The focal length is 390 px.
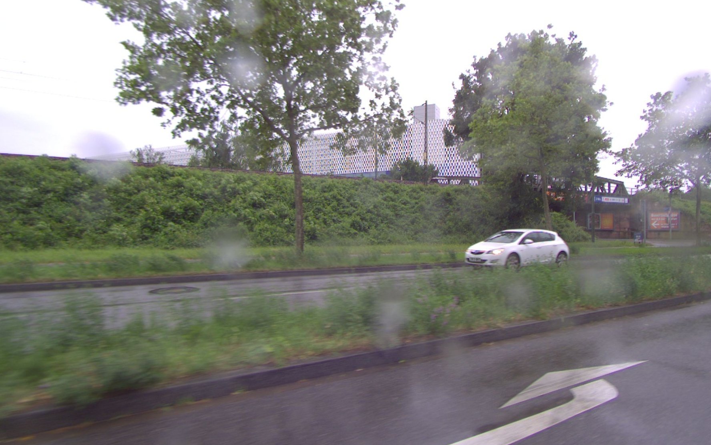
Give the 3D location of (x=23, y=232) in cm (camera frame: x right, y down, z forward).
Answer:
(-1656, 49, 2022)

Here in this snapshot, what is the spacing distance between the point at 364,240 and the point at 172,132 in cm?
1618

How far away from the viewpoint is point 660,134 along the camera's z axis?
28343mm

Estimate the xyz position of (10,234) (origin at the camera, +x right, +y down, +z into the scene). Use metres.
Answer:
(-16.56, 0.54, 19.47)

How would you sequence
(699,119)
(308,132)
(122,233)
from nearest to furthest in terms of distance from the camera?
(308,132) < (122,233) < (699,119)

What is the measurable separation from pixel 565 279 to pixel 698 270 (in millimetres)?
4986

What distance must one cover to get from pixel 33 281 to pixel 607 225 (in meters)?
70.4

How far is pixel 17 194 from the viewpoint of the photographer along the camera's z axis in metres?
22.2

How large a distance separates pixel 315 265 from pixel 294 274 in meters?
0.91

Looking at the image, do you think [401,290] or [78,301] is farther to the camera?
[78,301]

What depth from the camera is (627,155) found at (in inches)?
1267

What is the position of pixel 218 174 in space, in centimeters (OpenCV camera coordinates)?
(-1029, -342, 2994)

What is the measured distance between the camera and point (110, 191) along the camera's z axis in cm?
2413

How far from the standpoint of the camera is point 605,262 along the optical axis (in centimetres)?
884

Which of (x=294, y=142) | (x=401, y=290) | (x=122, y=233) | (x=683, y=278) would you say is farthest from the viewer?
(x=122, y=233)

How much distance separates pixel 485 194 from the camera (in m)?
41.2

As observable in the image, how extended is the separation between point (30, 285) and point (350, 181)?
2827 cm

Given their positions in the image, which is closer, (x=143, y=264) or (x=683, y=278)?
(x=683, y=278)

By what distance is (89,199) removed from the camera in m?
23.6

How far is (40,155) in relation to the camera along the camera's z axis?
83.0 ft

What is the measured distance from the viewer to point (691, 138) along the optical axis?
26.2 meters

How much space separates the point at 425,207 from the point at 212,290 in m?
25.7

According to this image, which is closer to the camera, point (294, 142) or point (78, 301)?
point (78, 301)
